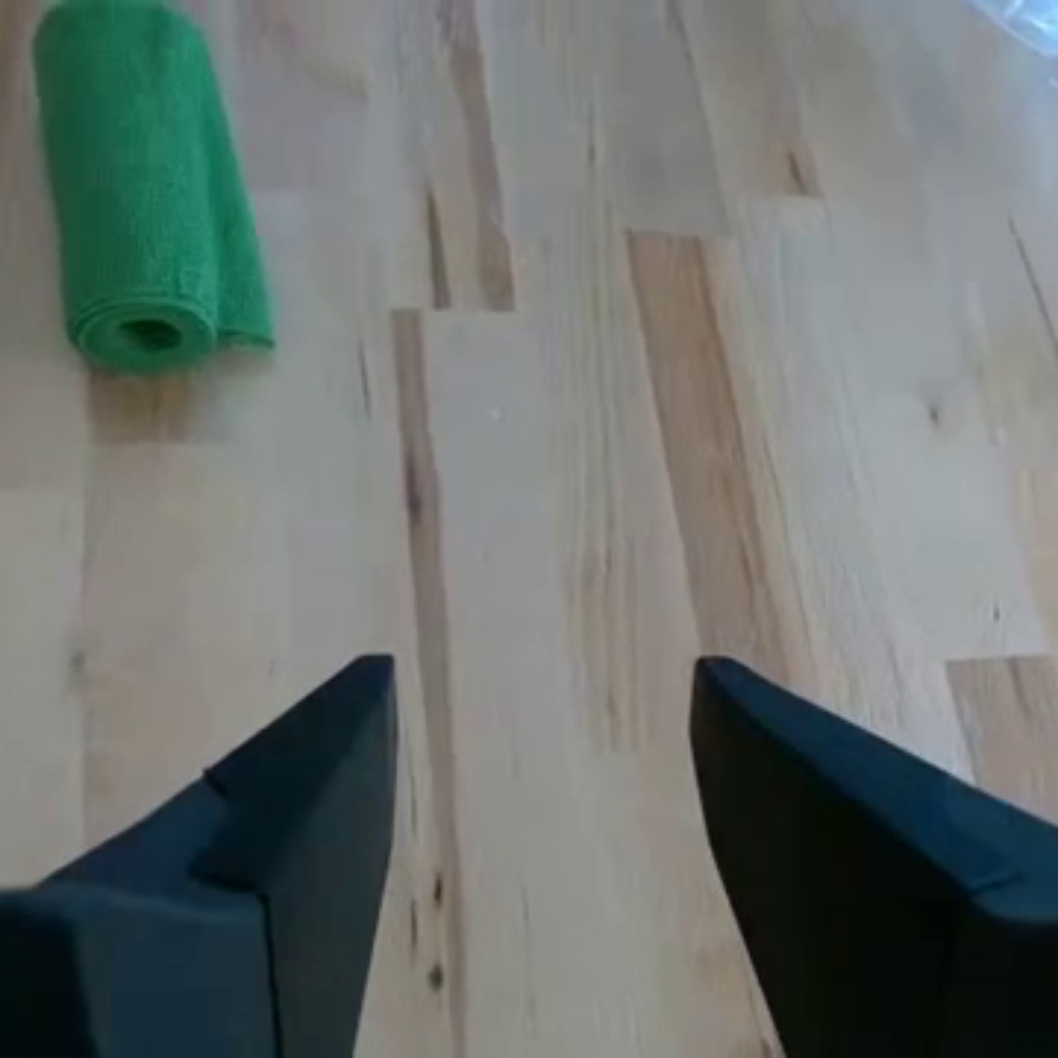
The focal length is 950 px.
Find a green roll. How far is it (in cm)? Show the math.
Position in the image: (160, 248)
Endpoints: (54, 194), (240, 168)
Size in pixels = √((240 - 54)² + (194 - 168)²) = 188 px
Physical size ≈ 5.3 cm
Distance = focal length × physical size / size in pixels = 950 × 5.3 / 188 = 26.8 cm
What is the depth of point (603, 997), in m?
0.249
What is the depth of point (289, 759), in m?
0.078
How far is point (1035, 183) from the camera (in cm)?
39.4
